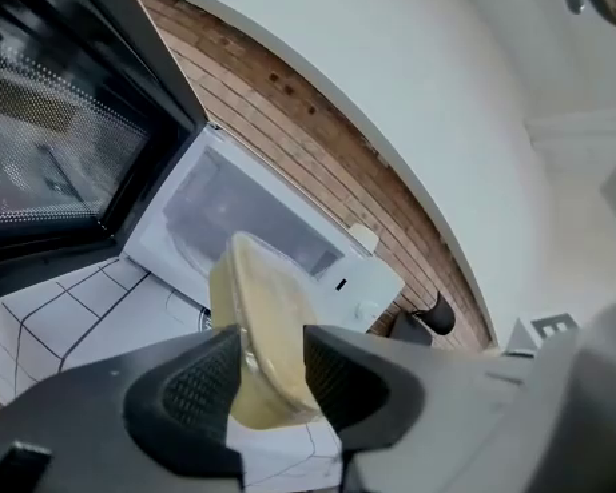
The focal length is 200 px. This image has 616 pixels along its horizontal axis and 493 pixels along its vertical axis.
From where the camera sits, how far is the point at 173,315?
24.2 cm

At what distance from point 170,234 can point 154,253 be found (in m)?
0.078

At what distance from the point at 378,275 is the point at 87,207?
40.9cm

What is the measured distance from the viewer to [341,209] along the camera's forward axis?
2.721 ft

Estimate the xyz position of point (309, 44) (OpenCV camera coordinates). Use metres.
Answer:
(0.039, -0.652, 0.483)

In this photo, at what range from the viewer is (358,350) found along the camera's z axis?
75mm

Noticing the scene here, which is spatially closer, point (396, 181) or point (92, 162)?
point (92, 162)

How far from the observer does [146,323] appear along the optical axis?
7.62 inches

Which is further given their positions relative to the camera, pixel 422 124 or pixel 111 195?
pixel 422 124

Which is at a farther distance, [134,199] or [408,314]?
[408,314]

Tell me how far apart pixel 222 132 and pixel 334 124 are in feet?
2.077

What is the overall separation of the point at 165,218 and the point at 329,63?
69.0cm

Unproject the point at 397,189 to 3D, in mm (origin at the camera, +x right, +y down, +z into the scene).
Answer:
(420, -257, 903)

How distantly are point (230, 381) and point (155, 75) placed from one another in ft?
0.678

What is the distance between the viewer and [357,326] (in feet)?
1.166

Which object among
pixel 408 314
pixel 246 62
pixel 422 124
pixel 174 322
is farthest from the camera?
pixel 408 314

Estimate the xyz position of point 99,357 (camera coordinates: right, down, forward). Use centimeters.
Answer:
(-18.4, 11.2, 11.4)

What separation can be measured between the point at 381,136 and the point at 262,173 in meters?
0.613

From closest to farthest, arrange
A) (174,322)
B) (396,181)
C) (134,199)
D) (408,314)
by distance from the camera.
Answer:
(134,199)
(174,322)
(396,181)
(408,314)

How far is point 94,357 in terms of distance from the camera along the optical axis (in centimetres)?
10.9

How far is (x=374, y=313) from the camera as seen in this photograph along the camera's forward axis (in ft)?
1.124

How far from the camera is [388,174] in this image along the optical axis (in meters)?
0.866

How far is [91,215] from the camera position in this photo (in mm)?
136
